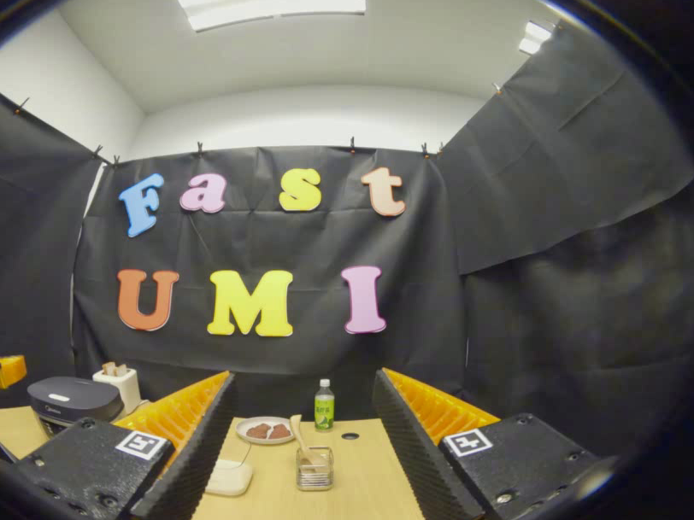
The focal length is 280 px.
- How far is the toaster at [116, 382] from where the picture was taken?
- Close to 54.1 cm.
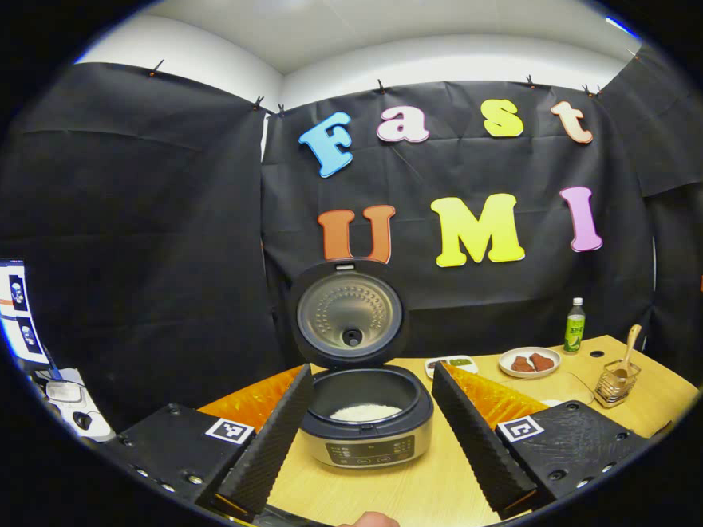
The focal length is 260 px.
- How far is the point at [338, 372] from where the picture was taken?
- Close to 43.5 cm.
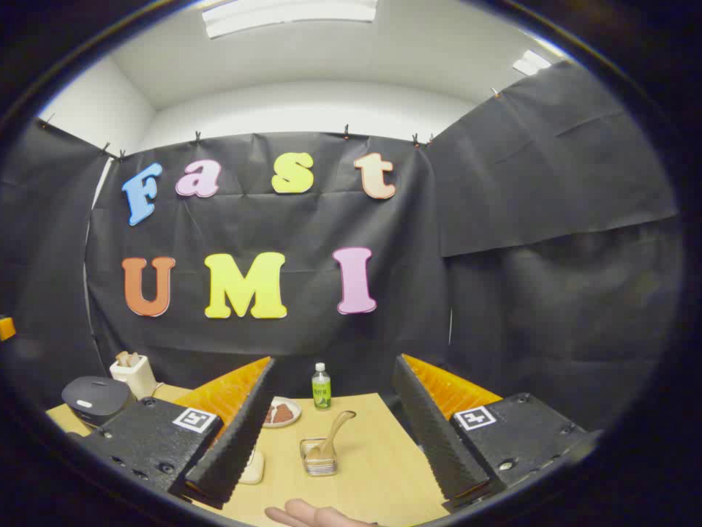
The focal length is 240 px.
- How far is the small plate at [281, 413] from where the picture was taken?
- Close to 59.6 cm.
